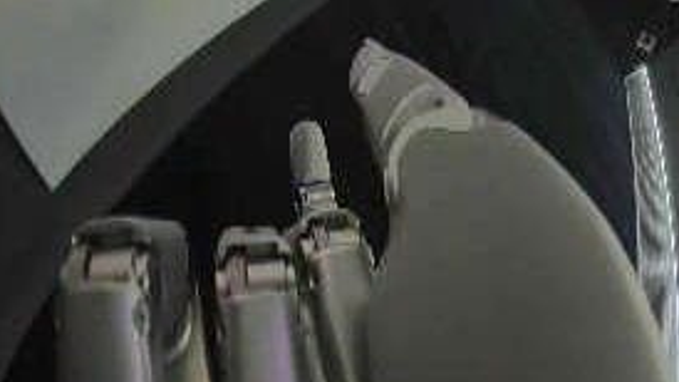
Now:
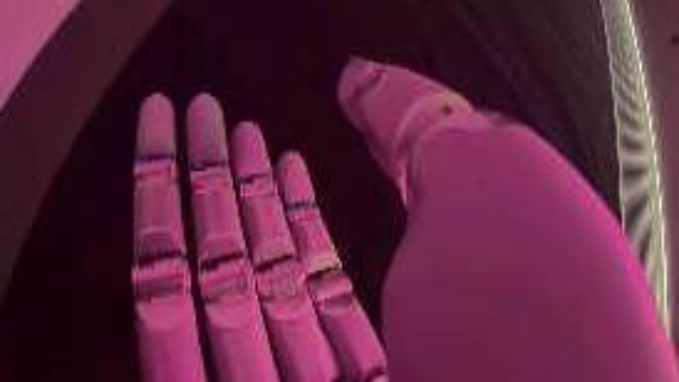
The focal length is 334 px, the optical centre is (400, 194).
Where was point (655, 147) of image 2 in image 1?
[675, 251]
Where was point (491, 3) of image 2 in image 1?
[519, 106]
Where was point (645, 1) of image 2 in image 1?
[670, 107]
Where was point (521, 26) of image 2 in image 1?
[547, 129]
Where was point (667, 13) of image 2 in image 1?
out of view
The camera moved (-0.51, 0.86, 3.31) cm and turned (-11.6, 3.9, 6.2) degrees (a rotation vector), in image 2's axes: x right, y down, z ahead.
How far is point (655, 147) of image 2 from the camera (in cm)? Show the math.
In image 1: (675, 251)
Lens distortion: too large to triangulate
Depth by eye ≈ 152.4 cm
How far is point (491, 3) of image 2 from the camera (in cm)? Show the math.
In image 1: (519, 106)
Lens distortion: too large to triangulate
Depth by eye ≈ 116.4 cm
